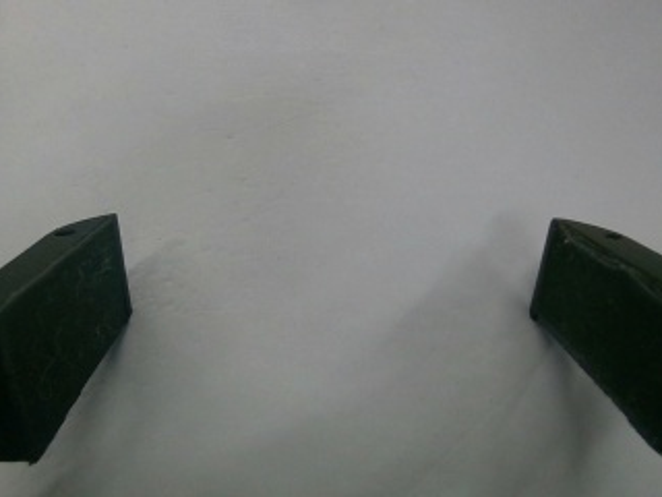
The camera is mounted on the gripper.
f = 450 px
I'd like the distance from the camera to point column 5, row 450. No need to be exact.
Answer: 6 centimetres.
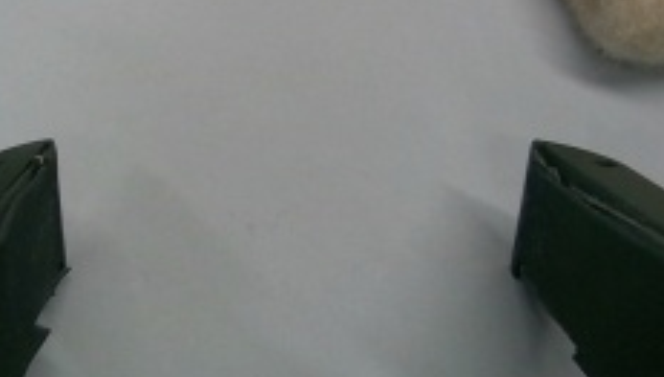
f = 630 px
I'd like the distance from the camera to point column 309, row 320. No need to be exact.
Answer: 10 centimetres.
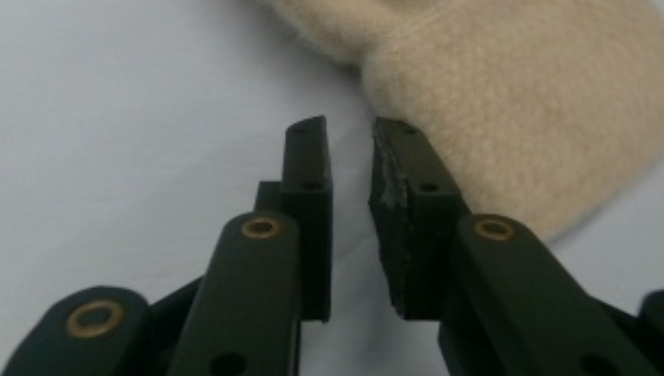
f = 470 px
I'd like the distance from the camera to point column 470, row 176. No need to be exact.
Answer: 10 centimetres.
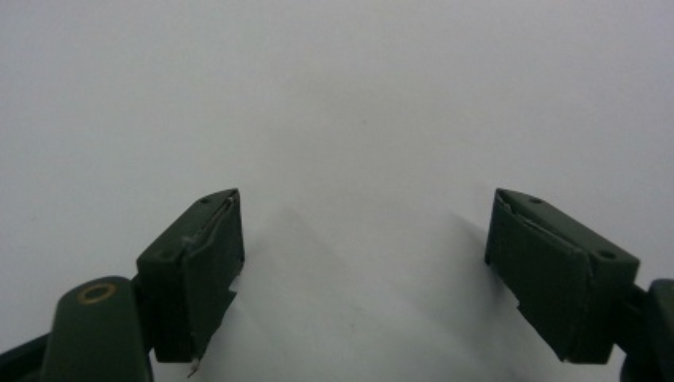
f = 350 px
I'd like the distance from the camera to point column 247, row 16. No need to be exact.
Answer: 16 centimetres.
